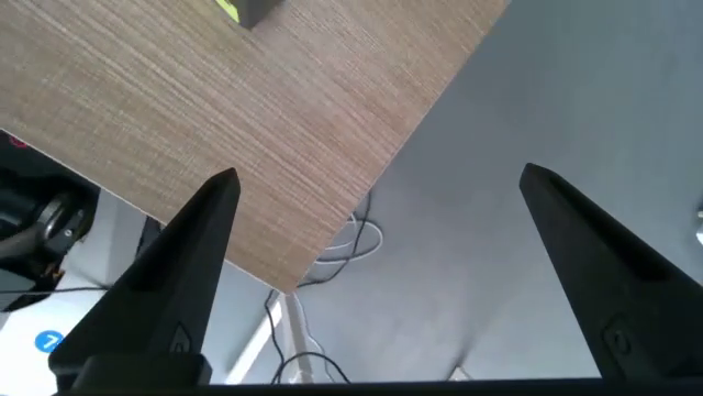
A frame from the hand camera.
**Question:** Compare the depth of the point at 539,88 and the point at 166,57. Which is farther?
**Answer:** the point at 539,88

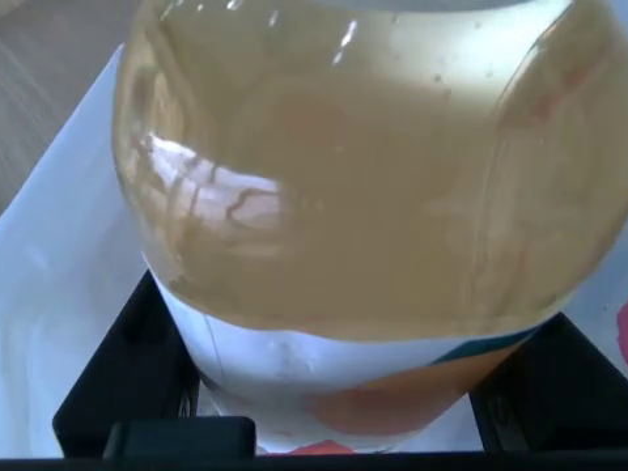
**Question:** Compare the depth of the bag @ 21,301 and the point at 94,58. Which is farther?
**Answer:** the point at 94,58

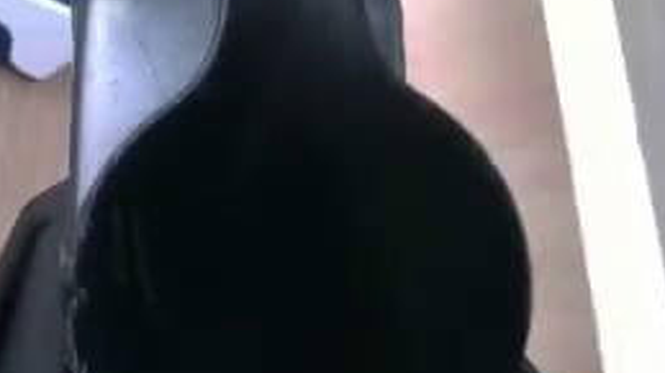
**Question:** Compare the depth of the point at 645,212 and the point at 214,132. Which is farther?
**Answer:** the point at 645,212

